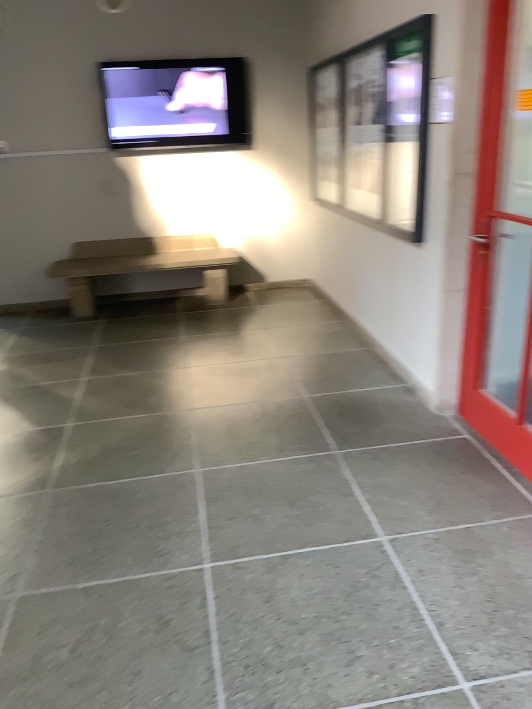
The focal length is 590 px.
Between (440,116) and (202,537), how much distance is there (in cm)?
221

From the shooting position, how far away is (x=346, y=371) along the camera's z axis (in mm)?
3879

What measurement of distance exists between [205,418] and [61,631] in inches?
60.9

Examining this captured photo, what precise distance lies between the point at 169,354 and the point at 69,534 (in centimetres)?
205

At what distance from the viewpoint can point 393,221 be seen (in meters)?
3.60

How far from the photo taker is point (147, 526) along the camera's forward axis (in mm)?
2455

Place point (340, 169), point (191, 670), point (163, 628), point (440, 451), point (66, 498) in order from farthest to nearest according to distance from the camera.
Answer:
point (340, 169), point (440, 451), point (66, 498), point (163, 628), point (191, 670)

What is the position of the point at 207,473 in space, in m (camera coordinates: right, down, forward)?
(-0.28, 0.58, 2.81)

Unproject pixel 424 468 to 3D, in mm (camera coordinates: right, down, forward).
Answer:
(733, 541, 2766)

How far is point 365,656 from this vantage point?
1.80m

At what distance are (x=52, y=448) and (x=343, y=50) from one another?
334 centimetres

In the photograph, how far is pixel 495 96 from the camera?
2516 mm

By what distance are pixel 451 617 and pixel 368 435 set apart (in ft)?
4.07

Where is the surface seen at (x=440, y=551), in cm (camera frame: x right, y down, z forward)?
(65, 75, 222)

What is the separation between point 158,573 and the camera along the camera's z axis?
7.17 feet

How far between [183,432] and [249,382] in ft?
2.34

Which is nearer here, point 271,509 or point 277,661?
point 277,661

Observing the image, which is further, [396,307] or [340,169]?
[340,169]

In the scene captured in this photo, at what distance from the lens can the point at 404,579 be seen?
2.10m

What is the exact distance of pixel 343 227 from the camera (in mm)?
4676

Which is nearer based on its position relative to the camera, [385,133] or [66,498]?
[66,498]

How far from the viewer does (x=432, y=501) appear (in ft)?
8.25

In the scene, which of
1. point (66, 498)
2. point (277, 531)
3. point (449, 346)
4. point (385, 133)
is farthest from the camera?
point (385, 133)
